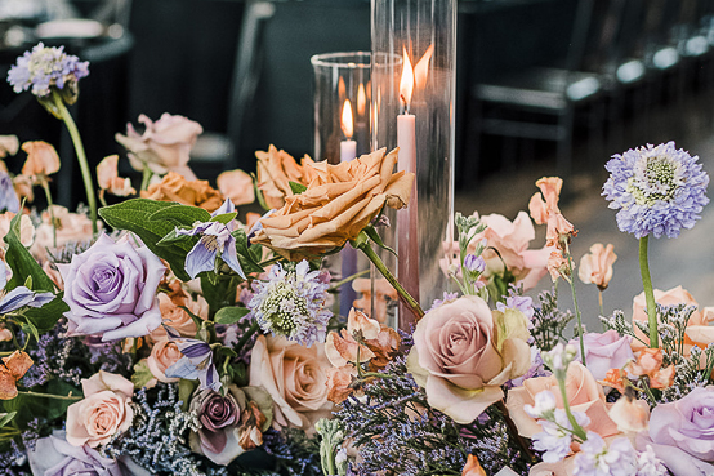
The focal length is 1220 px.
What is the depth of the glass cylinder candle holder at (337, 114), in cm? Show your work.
Edge pixels: (337, 52), (340, 161)
True size: about 10.7 cm
Size in the image = sqrt((340 - 337)^2 + (161 - 52)^2) = 109 px
Distance = focal length * true size / size in the image = 1220 * 10.7 / 109 = 119.8 cm
